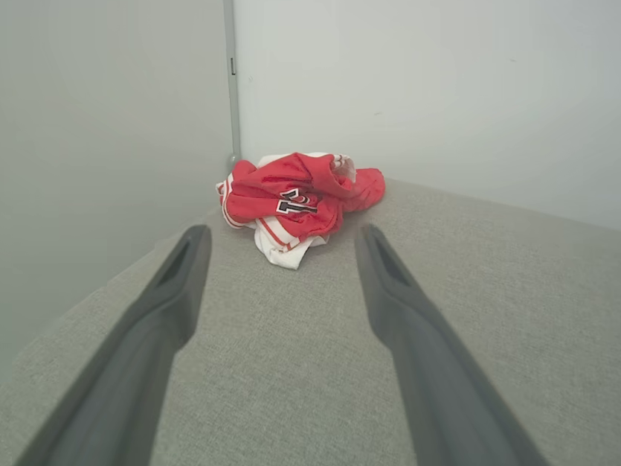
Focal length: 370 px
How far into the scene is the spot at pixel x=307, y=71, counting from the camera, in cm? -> I'd estimate 73.7 cm.
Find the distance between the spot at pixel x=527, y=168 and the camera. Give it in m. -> 0.636 m.
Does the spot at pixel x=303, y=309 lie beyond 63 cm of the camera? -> Nope
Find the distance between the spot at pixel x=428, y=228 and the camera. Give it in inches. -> It's roughly 16.0 in from the lens.
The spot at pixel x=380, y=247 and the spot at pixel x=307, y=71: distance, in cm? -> Roughly 72.9 cm.
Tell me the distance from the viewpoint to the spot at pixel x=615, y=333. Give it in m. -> Approximately 0.280 m.
